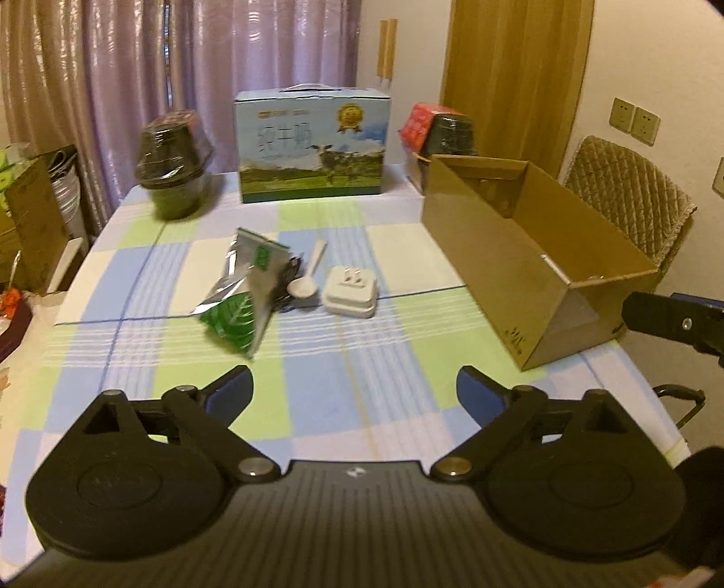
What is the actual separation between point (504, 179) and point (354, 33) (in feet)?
3.609

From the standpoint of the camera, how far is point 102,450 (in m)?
0.051

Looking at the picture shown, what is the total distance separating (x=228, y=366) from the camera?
0.333m

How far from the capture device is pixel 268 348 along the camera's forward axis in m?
0.357

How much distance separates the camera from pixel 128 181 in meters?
1.276

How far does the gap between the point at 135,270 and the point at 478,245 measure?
0.491m

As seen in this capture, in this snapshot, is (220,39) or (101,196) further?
(101,196)

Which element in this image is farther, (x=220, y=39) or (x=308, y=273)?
(x=220, y=39)

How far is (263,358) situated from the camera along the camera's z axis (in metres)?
0.345

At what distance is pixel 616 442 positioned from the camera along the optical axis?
0.176 feet

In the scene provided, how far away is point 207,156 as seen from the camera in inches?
21.80

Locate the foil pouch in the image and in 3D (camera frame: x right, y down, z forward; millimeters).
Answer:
(240, 298), at (-126, 11, 353)

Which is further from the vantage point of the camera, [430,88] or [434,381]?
[430,88]

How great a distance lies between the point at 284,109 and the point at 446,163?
11.08 inches

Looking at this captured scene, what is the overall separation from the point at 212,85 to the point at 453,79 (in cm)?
102.5

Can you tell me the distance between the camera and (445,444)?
280mm

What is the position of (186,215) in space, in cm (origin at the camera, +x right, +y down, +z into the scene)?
(-30.8, -13.2, 55.1)

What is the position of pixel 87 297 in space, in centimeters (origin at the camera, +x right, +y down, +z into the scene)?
(-39.3, 1.5, 37.9)
